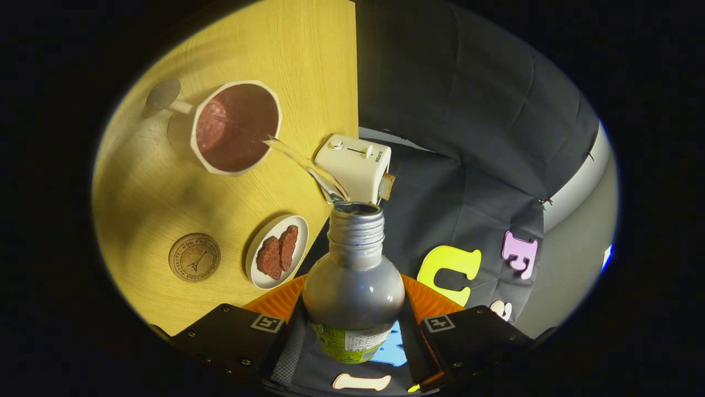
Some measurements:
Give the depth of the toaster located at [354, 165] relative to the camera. 378 mm
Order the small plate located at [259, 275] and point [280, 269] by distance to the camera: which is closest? the small plate located at [259, 275]
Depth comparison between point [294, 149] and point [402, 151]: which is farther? point [402, 151]
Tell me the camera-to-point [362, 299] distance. 84 mm
